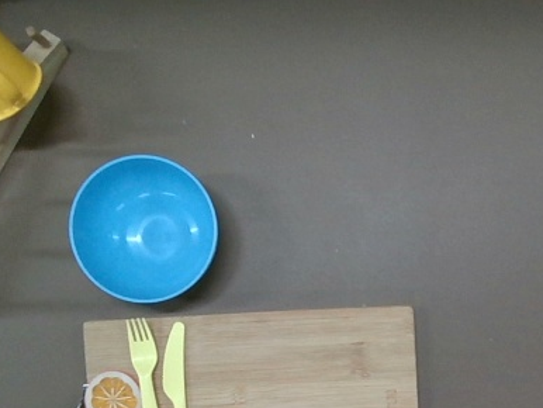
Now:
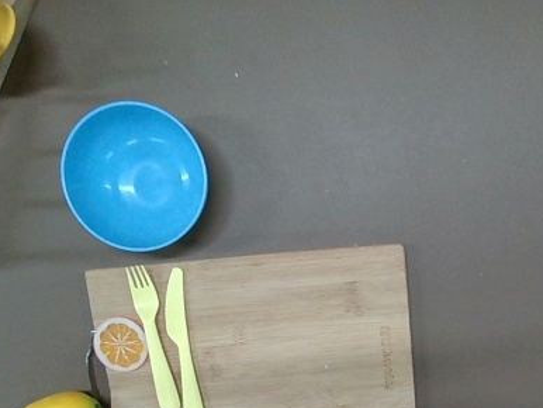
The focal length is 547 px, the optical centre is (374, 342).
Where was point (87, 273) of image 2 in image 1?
[86, 324]
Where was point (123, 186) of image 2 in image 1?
[131, 238]
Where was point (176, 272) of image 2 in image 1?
[178, 326]
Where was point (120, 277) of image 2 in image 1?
[119, 330]
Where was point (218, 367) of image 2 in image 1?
out of view
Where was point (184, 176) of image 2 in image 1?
[194, 230]
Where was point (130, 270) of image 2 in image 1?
[130, 323]
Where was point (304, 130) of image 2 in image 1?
[317, 190]
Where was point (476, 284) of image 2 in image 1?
[486, 350]
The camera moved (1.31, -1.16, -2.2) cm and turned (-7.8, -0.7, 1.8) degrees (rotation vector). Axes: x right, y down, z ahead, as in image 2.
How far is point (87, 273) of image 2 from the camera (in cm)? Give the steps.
In image 1: (86, 324)
Lens distortion: small
With the camera's turn undone = (86, 324) rotated by (7.8, 0.7, -1.8) degrees = (89, 258)
Shift in y = 258 - 273 = -15 px
Pixels from centre = 258 - 342 = -84 px
Depth = (focal length * move down - pixels from centre * move ahead) / shift = (547 * (-1.16) - (-84) * (-2.2)) / (-15) = (-634.52 - 184.8) / (-15) = -819.32 / (-15) = 54.6 cm
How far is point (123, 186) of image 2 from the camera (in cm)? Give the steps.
In image 1: (131, 238)
Lens distortion: small
With the camera's turn undone = (131, 238) rotated by (7.8, 0.7, -1.8) degrees = (126, 167)
Shift in y = 167 - 186 = -19 px
Pixels from centre = 167 - 342 = -175 px
Depth = (focal length * move down - pixels from centre * move ahead) / shift = (547 * (-1.16) - (-175) * (-2.2)) / (-19) = (-634.52 - 385) / (-19) = -1019.52 / (-19) = 53.7 cm
